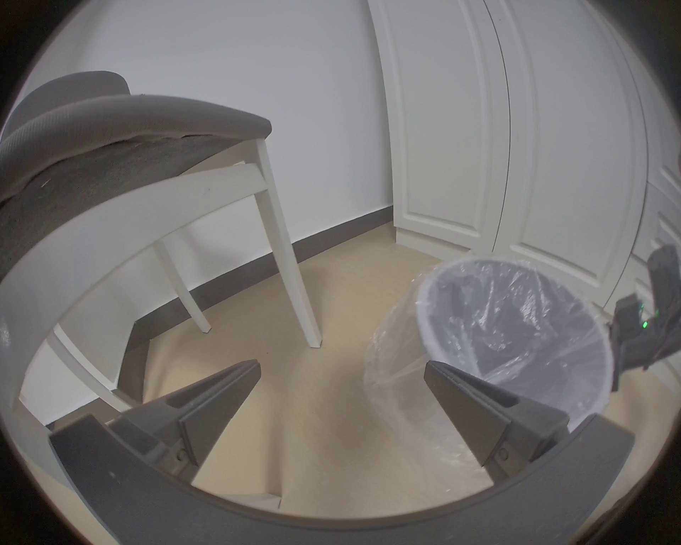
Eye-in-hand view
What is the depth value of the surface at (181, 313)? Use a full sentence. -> Seen from the camera, the surface at (181, 313) lies at a depth of 50.6 cm.
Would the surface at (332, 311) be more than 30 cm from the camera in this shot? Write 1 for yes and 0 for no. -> 1
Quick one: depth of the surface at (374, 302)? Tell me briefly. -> The surface at (374, 302) sits 51.2 cm from the camera.
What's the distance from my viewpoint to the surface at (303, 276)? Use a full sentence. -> From where the picture was taken, the surface at (303, 276) is about 67.0 cm away.
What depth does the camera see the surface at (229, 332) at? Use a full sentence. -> The surface at (229, 332) has a depth from the camera of 47.3 cm.
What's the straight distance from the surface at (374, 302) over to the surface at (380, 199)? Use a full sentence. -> The actual distance between the surface at (374, 302) and the surface at (380, 199) is close to 63.0 cm.
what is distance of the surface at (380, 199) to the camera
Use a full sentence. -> The camera sees the surface at (380, 199) at a depth of 91.9 cm.
